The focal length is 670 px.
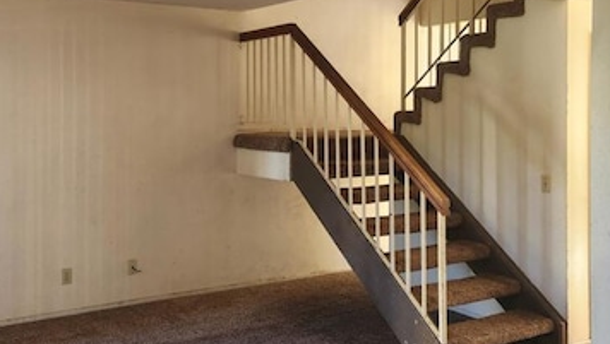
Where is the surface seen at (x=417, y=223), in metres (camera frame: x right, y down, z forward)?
(0.71, 0.32, 4.24)

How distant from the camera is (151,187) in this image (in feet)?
15.9

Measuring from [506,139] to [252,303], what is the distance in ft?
6.85

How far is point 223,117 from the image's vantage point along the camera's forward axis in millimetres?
5085

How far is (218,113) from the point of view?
16.6 feet

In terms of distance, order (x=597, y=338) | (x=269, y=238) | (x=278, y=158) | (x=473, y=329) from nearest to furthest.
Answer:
(x=597, y=338) < (x=473, y=329) < (x=278, y=158) < (x=269, y=238)

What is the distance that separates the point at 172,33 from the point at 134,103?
1.90ft

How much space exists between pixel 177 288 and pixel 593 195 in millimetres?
3376

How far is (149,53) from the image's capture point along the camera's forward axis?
4.75m

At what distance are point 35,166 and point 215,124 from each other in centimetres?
128

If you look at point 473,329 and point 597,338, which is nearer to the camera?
point 597,338

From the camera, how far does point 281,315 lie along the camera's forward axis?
4.51 m

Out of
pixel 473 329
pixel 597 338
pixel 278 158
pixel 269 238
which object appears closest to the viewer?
pixel 597 338

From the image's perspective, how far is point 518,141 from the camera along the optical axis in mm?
3967

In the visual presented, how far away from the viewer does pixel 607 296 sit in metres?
2.34

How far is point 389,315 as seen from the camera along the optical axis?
145 inches

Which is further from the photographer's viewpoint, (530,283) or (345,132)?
(345,132)

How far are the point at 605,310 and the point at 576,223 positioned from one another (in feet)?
5.01

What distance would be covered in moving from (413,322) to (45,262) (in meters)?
2.46

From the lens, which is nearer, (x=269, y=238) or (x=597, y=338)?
(x=597, y=338)

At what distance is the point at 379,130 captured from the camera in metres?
3.69

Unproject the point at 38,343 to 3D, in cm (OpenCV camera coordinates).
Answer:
(-154, 99, 406)

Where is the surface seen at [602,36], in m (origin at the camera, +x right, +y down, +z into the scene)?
(1.05, -0.48, 2.28)
